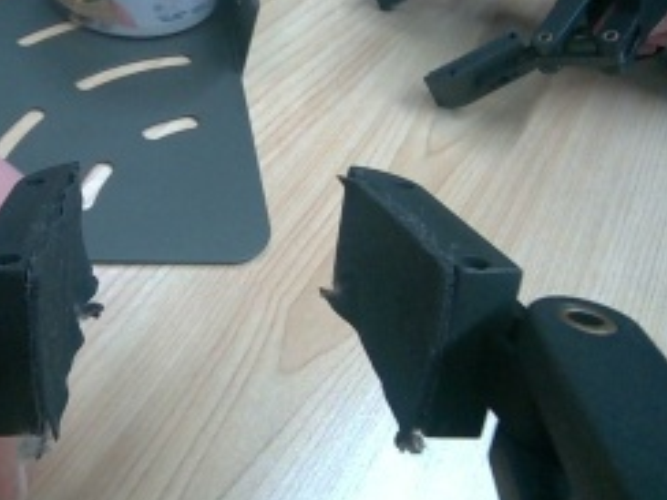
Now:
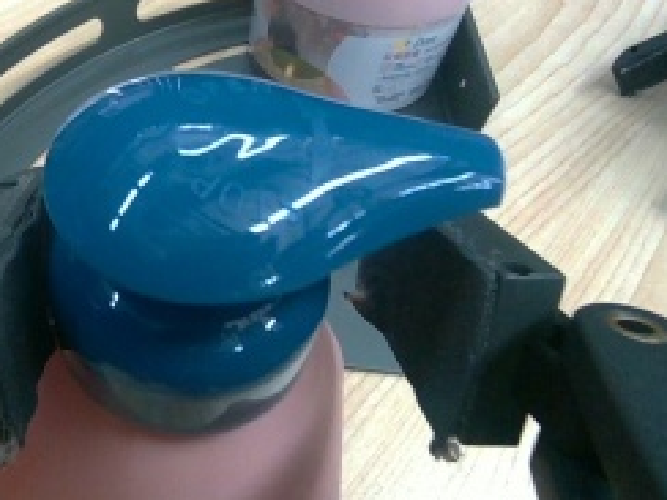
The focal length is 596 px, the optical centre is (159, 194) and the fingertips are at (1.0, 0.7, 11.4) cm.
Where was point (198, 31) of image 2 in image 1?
out of view
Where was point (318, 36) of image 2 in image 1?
out of view
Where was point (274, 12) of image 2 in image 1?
out of view
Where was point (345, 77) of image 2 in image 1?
out of view
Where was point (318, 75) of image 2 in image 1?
out of view
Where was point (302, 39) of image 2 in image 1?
out of view
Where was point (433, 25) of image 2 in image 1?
out of view
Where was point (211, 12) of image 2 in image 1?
out of view
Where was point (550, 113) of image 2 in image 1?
[326, 28]
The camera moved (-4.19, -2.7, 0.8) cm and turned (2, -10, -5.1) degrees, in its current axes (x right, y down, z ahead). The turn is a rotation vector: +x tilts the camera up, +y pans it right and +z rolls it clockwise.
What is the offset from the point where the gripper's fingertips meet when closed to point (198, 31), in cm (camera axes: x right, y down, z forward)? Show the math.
Match in image 1: out of view, so can't triangulate
Depth by eye ≈ 31.6 cm
Right of the camera = (x − centre x) × depth ÷ focal length = (198 − 159) × 31.6 ÷ 596 = 2.1 cm
Down from the camera = (y − centre y) × depth ÷ focal length = (31 − 194) × 31.6 ÷ 596 = -8.6 cm
Offset = (right, down, depth) − fingertips = (2.1, -8.6, 31.6) − (1.0, 0.7, 11.4) = (1.1, -9.3, 20.2) cm
Between the fingers? no
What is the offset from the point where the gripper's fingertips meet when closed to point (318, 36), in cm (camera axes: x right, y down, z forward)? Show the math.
Match in image 1: out of view, so can't triangulate
Depth by eye ≈ 24.9 cm
Right of the camera = (x − centre x) × depth ÷ focal length = (318 − 159) × 24.9 ÷ 596 = 6.6 cm
Down from the camera = (y − centre y) × depth ÷ focal length = (36 − 194) × 24.9 ÷ 596 = -6.6 cm
Offset = (right, down, depth) − fingertips = (6.6, -6.6, 24.9) − (1.0, 0.7, 11.4) = (5.6, -7.3, 13.5) cm
Between the fingers? no
